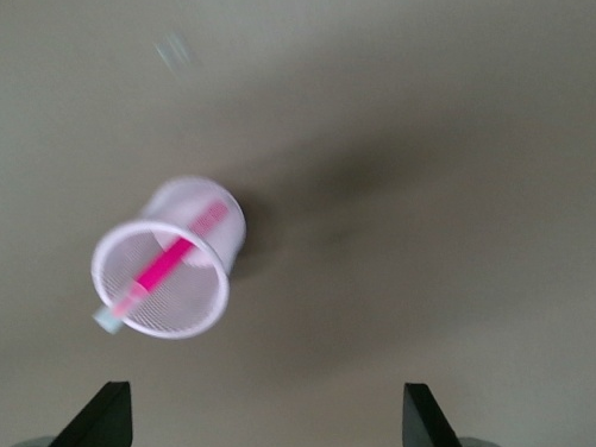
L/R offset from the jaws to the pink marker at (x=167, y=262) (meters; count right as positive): -0.088
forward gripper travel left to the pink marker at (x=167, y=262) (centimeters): 17.9
